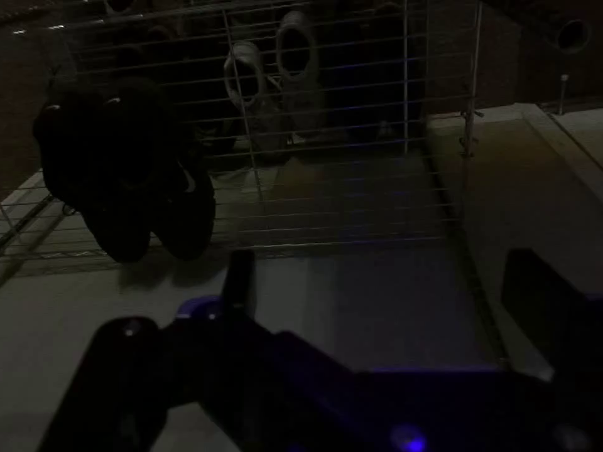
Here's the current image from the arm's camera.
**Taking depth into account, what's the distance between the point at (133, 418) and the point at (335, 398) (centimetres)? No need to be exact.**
Just about 4 centimetres.

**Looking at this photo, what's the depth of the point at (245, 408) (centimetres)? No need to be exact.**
10 centimetres, roughly.

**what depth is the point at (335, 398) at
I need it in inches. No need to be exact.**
It's roughly 3 inches from the lens.

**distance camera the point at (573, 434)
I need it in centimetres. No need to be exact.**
It's about 7 centimetres away.

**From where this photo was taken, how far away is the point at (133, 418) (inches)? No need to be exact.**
Estimated at 3 inches.

